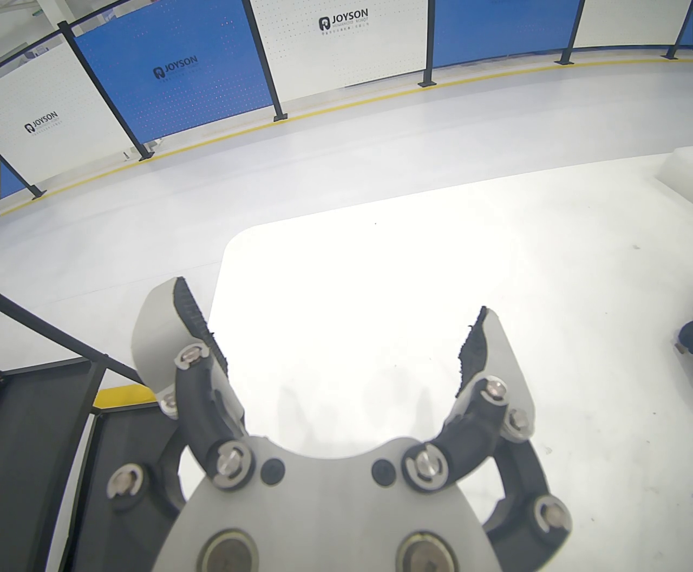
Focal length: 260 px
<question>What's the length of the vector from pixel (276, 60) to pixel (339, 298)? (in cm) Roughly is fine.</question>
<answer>269 cm.</answer>
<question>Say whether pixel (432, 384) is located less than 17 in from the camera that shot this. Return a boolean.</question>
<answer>True</answer>
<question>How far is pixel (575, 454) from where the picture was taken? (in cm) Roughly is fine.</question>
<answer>18 cm.</answer>
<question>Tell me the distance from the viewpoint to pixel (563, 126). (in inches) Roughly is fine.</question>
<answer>62 in.</answer>
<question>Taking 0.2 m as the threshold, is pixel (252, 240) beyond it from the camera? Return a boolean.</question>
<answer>True</answer>
